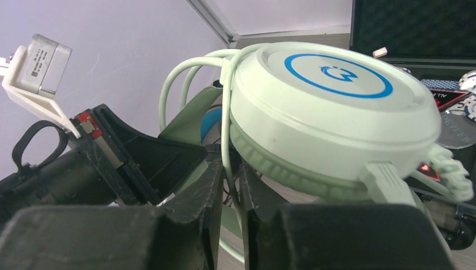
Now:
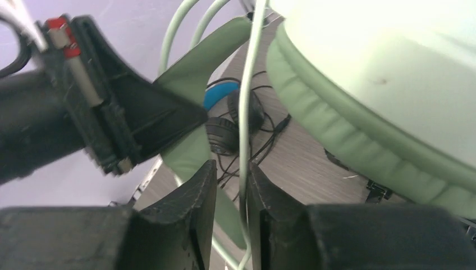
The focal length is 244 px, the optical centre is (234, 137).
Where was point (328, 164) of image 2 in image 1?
hidden
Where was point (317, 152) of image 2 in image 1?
hidden
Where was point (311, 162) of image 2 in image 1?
hidden
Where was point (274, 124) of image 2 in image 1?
hidden
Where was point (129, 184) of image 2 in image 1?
hidden
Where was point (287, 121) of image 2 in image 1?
hidden
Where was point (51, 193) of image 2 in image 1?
hidden
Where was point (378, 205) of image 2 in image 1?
on the gripper
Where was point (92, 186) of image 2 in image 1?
hidden
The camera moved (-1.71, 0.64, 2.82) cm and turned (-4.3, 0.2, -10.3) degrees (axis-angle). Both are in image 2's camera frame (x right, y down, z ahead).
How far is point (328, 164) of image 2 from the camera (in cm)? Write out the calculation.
Match in image 1: hidden, so can't triangulate
Estimated depth ≈ 46.0 cm
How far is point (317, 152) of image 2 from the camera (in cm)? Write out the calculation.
Match in image 1: hidden, so can't triangulate
Estimated depth ≈ 47.9 cm
